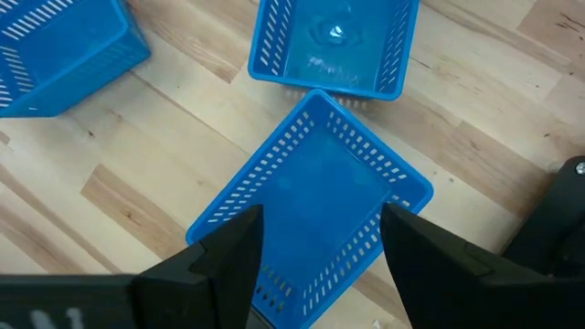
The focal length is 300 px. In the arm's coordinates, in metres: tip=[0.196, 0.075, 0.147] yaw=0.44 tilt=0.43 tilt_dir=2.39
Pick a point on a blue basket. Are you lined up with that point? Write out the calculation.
Blue basket: at (315, 196)
Where the gripper would land: (337, 192)
Gap right in the picture ≈ -0.019 m
Gap up in the picture ≈ -0.003 m
Picture right, in the arm's axes = (cos(yaw), sin(yaw)) = (cos(0.44), sin(0.44)) = (0.905, 0.426)
Picture up, in the arm's axes = (-sin(yaw), cos(yaw)) = (-0.426, 0.905)
Move = gap right × picture right + gap up × picture up = -0.019 × (0.905, 0.426) + (-0.003) × (-0.426, 0.905) = (-0.016, -0.011) m
New position = tip + move = (0.196, 0.075) + (-0.016, -0.011) = (0.180, 0.064) m
Distance to move = √((-0.016)² + (-0.011)²) = 0.019 m
Lined up (within 0.02 m)? 0.019 < 0.02, so yes
